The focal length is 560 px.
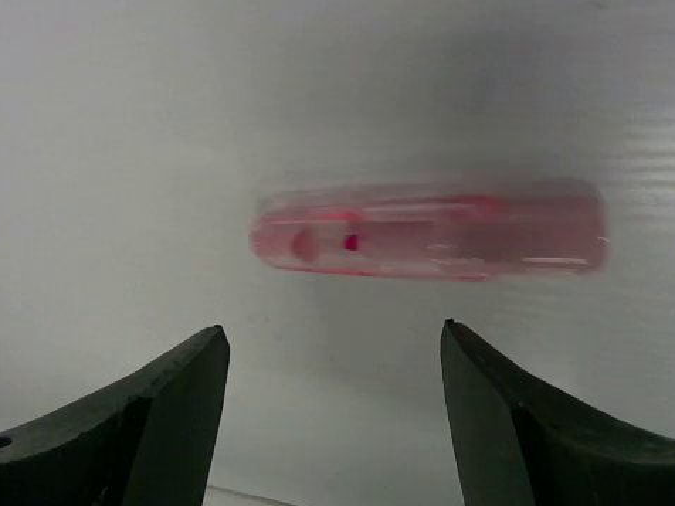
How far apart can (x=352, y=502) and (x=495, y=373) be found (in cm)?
21.7

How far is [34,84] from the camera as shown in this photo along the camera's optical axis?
0.208 metres

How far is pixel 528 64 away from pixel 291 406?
7.20 inches

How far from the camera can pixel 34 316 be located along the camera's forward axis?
0.971 ft

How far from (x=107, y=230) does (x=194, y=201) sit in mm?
52

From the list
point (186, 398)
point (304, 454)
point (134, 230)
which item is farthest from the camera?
point (304, 454)

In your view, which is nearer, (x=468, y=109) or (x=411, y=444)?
(x=468, y=109)

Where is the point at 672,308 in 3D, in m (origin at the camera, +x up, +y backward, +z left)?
(-0.017, -0.169, -0.104)

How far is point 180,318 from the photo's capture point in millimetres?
255

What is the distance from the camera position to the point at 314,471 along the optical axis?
0.286 metres

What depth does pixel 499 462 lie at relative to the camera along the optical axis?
0.301 ft

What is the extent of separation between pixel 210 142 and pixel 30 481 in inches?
5.84

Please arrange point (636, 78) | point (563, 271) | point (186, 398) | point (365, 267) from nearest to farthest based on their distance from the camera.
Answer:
point (186, 398)
point (636, 78)
point (563, 271)
point (365, 267)

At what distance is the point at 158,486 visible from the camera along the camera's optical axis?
0.098 metres

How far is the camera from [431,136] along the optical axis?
166mm

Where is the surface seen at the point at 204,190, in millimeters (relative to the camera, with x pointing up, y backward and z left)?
(23, -208, 49)

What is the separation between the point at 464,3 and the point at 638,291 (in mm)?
101

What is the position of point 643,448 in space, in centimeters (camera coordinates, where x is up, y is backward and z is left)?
(-2.4, -6.6, -3.7)

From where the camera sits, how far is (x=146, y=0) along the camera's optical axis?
0.174m

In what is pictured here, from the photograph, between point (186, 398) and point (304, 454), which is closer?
point (186, 398)

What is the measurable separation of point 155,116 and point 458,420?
144 millimetres

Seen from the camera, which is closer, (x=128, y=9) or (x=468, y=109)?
(x=468, y=109)

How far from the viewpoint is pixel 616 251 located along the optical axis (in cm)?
16.5
